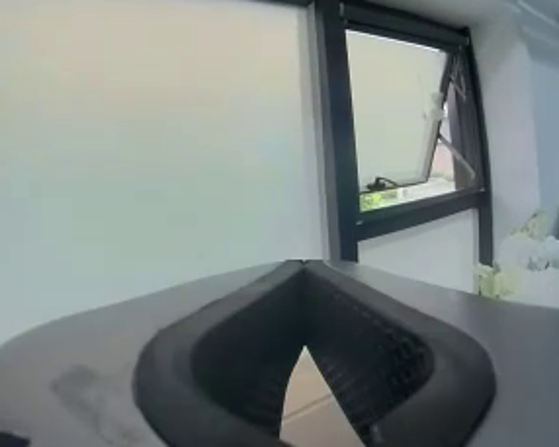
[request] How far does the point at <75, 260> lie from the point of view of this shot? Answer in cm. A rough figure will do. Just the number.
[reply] 78
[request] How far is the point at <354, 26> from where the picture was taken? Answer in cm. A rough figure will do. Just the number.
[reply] 93
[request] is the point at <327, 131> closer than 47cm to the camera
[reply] No
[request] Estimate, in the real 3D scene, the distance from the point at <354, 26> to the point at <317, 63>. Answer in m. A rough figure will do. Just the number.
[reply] 0.26
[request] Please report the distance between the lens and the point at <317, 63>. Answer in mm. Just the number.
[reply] 900
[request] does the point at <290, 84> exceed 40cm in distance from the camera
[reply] Yes
